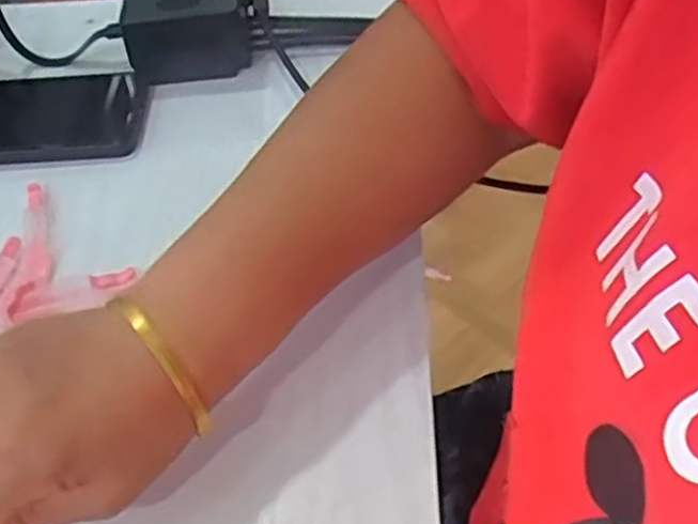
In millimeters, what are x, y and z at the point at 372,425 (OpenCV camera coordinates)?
(10, 70, 341)

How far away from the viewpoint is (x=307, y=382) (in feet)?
1.180

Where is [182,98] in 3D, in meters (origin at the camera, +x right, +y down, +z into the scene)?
(-0.108, -0.106, 0.501)

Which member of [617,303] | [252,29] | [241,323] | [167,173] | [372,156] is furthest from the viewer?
[252,29]

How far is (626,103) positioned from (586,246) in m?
0.056

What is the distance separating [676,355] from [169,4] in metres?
0.376

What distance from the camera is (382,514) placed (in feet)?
1.029

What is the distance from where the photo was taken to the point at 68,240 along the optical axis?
16.79 inches

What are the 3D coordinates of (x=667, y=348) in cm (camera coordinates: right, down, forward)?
(9.3, 2.5, 23.7)

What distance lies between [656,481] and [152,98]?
380mm

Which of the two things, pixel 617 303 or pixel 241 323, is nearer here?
pixel 617 303

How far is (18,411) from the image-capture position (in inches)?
10.36

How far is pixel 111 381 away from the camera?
10.67 inches

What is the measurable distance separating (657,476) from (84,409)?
0.181 meters

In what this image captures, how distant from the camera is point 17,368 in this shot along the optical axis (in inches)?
10.83

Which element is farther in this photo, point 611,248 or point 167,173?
point 167,173

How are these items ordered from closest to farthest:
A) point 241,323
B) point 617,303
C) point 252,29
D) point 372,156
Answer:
point 617,303, point 241,323, point 372,156, point 252,29

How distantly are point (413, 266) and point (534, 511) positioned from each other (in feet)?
0.478

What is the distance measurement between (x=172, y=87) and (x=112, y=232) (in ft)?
0.407

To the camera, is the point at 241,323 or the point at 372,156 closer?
the point at 241,323

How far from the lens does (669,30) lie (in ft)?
0.770

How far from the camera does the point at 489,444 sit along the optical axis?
0.496 meters

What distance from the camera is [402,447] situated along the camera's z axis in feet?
1.093
